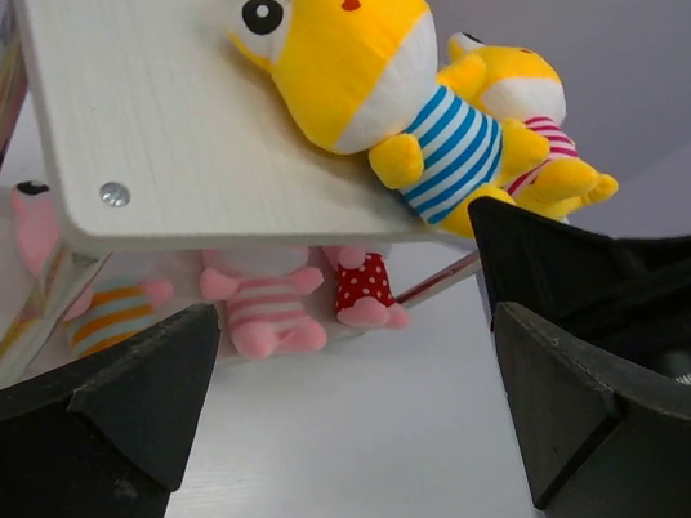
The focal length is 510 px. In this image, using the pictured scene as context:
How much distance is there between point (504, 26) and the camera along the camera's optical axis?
0.584 meters

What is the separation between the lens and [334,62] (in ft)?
0.910

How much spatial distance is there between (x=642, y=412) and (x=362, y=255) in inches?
22.16

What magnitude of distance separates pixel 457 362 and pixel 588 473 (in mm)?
817

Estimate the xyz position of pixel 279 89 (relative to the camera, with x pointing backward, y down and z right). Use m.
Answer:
(-0.301, -0.101, -0.039)

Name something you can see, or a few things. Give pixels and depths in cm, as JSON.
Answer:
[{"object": "blue-striped yellow toy", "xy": [386, 81], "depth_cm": 27.8}]

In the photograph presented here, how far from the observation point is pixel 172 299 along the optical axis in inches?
20.15

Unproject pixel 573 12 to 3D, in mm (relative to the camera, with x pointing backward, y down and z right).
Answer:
(-574, -292, 268)

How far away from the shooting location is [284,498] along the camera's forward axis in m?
0.574

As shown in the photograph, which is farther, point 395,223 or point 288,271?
point 288,271

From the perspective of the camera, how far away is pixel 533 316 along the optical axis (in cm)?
12.3

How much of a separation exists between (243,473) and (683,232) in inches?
29.41

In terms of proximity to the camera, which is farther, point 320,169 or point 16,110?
point 16,110

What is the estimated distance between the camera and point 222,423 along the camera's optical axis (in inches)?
22.38

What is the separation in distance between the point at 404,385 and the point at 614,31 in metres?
0.562

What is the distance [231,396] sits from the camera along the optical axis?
0.590 m

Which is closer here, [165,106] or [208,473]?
[165,106]

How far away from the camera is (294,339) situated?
1.718ft
